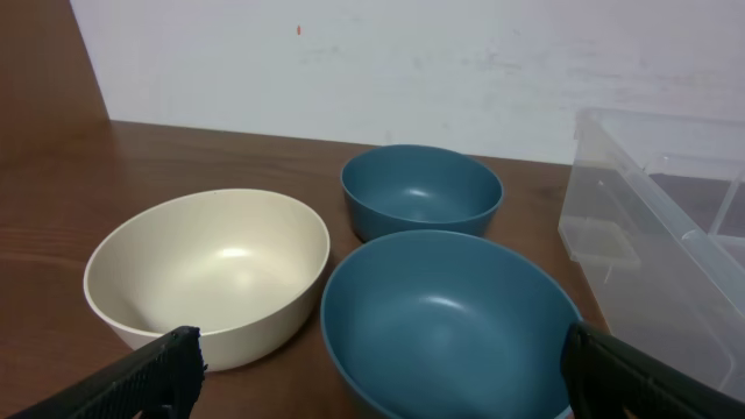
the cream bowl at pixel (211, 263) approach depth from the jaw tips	22.3 centimeters.
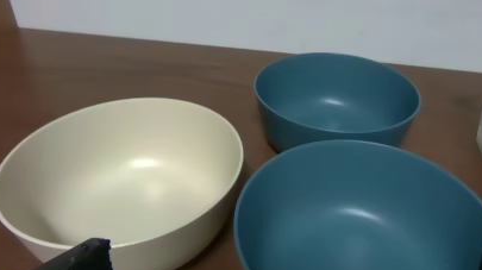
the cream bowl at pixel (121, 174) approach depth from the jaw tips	22.3 centimeters.
